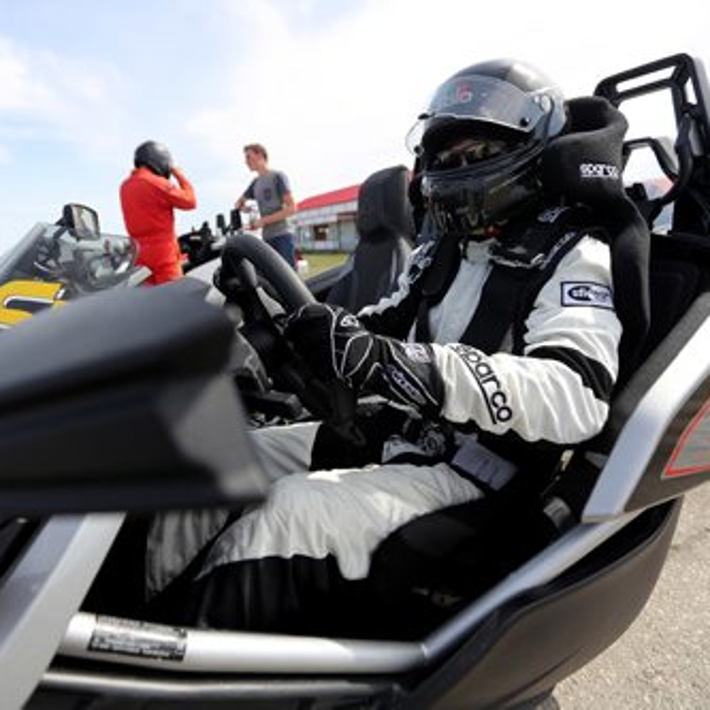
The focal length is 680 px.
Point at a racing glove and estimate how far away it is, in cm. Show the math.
Position in the image: (365, 357)
Opposite edges: (286, 320), (442, 395)
Span in pixels = sqrt((442 - 286)**2 + (395 - 320)**2) = 173 px
Real span ~ 23.1 cm
Depth = focal length * real span / span in pixels = 680 * 23.1 / 173 = 90.8 cm
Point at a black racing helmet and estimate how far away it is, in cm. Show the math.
Position in the image: (485, 143)
Opposite edges: (442, 231), (523, 62)
Span in pixels = sqrt((523 - 442)**2 + (231 - 62)**2) = 187 px
Real span ~ 32.5 cm
Depth = focal length * real span / span in pixels = 680 * 32.5 / 187 = 118.2 cm
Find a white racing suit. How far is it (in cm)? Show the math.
Position in the image: (393, 491)
Opposite edges: (197, 623), (610, 282)
Span in pixels = sqrt((610 - 197)**2 + (623 - 282)**2) = 536 px
Real span ~ 72.2 cm
Depth = focal length * real span / span in pixels = 680 * 72.2 / 536 = 91.6 cm
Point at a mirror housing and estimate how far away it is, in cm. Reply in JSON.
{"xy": [79, 416], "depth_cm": 38.8}
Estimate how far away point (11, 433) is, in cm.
39.0
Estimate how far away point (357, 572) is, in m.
0.863
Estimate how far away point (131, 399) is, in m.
0.383
